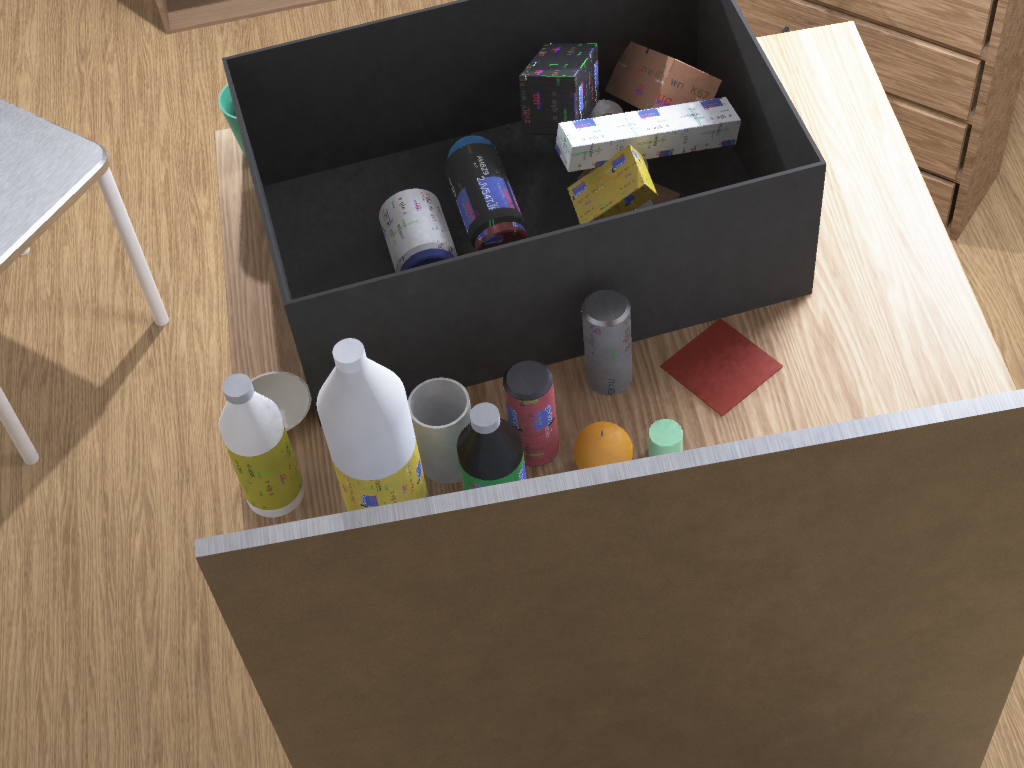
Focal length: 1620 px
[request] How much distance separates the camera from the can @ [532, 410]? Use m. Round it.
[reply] roughly 1.7 meters
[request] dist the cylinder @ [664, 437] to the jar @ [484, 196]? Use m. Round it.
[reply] roughly 0.4 meters
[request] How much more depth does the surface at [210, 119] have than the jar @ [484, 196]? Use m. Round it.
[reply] roughly 1.6 meters
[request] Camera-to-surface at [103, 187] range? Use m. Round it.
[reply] roughly 2.9 meters
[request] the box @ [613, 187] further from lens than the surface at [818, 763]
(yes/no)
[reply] no
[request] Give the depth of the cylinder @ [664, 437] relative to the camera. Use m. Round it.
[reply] roughly 1.8 meters
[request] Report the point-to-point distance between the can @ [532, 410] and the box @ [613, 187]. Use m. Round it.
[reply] roughly 0.3 meters
